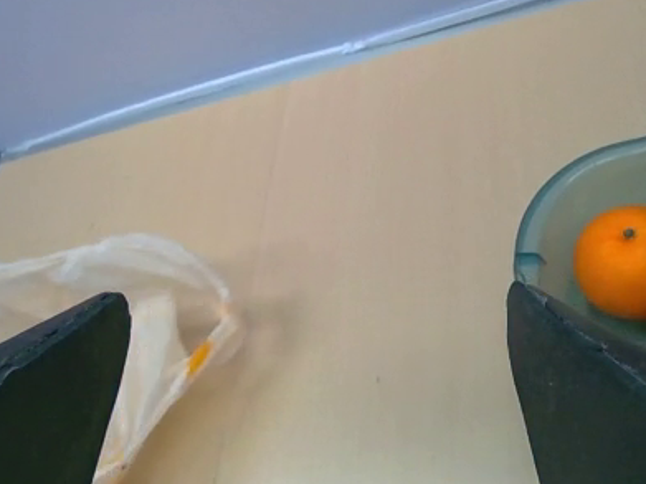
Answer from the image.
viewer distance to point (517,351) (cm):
14.1
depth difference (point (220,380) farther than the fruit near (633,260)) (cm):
18.6
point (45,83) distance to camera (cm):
89.4
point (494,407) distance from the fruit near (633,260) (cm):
14.0
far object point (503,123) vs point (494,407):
point (503,123)
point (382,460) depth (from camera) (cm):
47.0
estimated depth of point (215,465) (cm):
53.1
